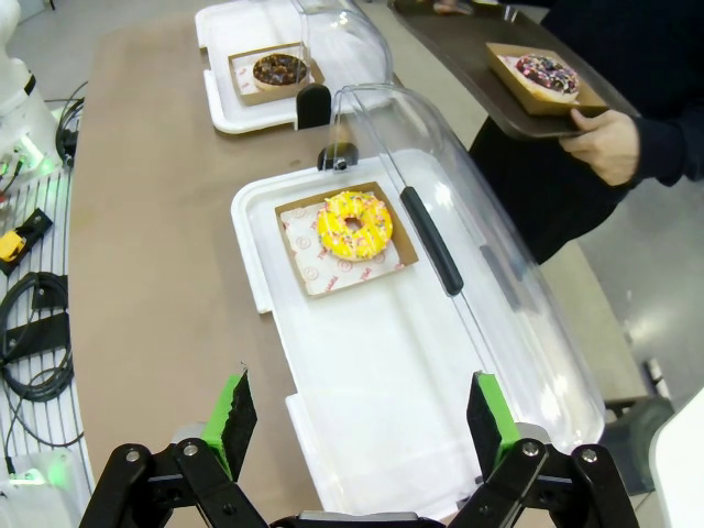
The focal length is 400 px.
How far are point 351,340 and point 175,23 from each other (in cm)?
81.8

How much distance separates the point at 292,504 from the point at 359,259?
29.2 cm

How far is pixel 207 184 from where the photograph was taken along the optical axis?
0.54 meters

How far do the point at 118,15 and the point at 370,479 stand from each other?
298.1 centimetres

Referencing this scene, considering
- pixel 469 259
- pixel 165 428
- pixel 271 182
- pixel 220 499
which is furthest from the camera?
pixel 271 182

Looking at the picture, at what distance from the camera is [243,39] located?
2.277ft

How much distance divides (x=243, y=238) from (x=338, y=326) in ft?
0.51

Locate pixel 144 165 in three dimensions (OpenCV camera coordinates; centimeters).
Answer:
(-32.0, -16.5, 54.4)

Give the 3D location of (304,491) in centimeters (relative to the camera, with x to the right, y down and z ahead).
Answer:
(-5.1, 23.2, 37.9)

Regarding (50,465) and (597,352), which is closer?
(50,465)

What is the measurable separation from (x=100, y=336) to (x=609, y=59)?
0.79m

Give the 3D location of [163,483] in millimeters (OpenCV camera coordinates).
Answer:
(-51, 57, 89)

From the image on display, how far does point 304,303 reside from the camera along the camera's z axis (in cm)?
46.6

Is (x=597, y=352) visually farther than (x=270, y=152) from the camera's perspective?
Yes

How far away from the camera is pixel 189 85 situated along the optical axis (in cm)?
63.1

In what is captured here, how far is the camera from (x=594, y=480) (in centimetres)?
7.6

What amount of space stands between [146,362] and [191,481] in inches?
15.67

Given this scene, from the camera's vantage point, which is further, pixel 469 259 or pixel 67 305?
pixel 67 305

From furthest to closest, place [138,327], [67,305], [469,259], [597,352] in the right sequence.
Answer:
[597,352] > [67,305] > [138,327] > [469,259]

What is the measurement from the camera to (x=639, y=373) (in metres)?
1.42

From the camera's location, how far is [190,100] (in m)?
0.61

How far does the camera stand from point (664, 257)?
1.75 metres

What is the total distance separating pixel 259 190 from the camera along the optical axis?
507 millimetres
